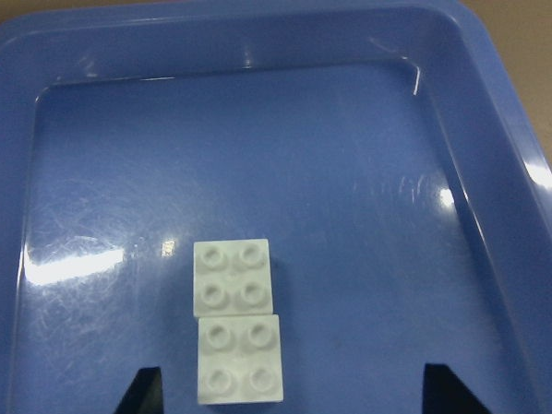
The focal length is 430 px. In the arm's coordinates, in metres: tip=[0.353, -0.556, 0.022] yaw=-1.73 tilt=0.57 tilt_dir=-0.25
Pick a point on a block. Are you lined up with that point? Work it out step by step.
Block: pixel (239, 352)
Spot straight below the gripper: (284, 381)
Gap right in the picture ≈ -0.020 m
Gap up in the picture ≈ 0.009 m
Picture right, in the arm's axes = (cos(yaw), sin(yaw)) = (cos(-1.73), sin(-1.73)) = (-0.159, -0.987)
Picture up, in the arm's axes = (-sin(yaw), cos(yaw)) = (0.987, -0.159)
Move = gap right × picture right + gap up × picture up = -0.020 × (-0.159, -0.987) + 0.009 × (0.987, -0.159) = (0.012, 0.018) m
Goal = tip + move = (0.353, -0.556) + (0.012, 0.018) = (0.365, -0.538) m
Distance to move = √(0.012² + 0.018²) = 0.022 m
Lined up (within 0.02 m)? 0.022 ≥ 0.02, so no
